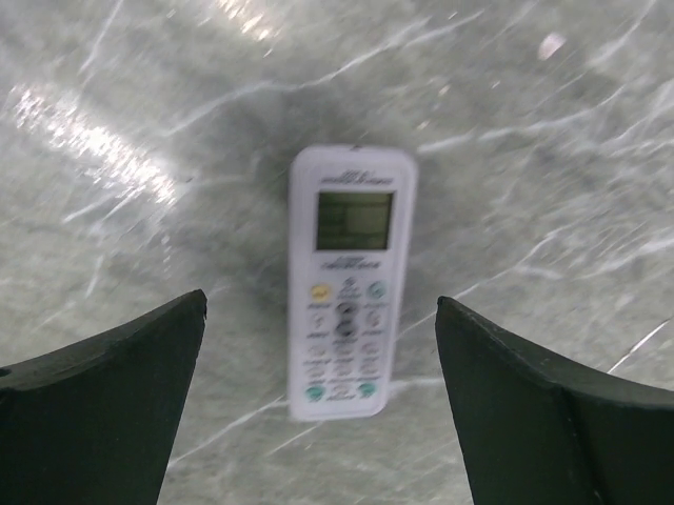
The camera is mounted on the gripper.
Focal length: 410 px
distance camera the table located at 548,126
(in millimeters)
184 mm from the camera.
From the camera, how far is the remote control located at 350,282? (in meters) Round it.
It's roughly 0.17 m from the lens.
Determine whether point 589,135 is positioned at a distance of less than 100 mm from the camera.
No
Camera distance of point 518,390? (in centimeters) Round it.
Close to 8 cm.
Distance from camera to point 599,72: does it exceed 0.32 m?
No
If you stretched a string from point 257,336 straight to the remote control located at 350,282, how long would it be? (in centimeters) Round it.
Close to 6 cm.
